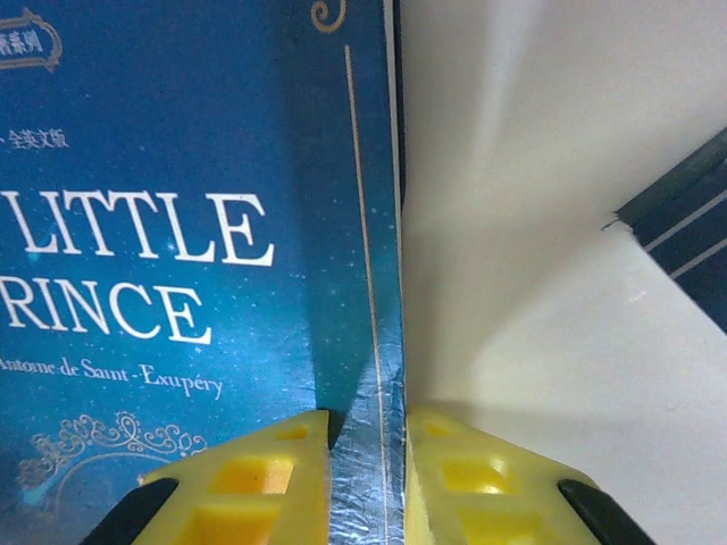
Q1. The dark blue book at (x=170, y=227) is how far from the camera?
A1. Approximately 3.0 inches.

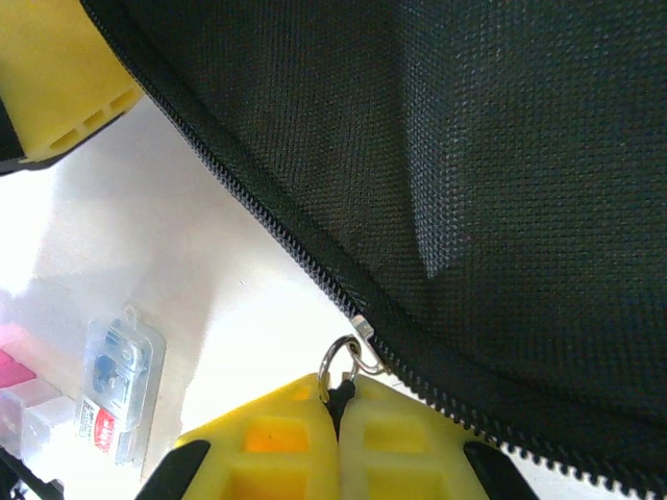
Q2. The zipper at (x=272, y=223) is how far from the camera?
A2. Approximately 4.5 inches.

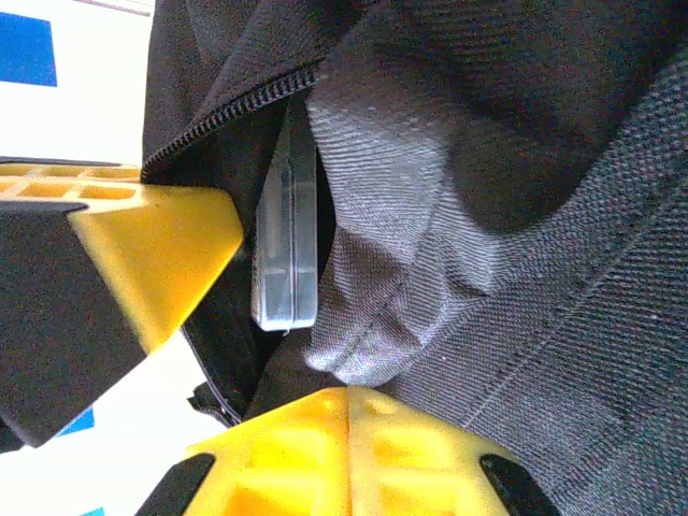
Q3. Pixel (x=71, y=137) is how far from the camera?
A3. Approximately 24.8 inches.

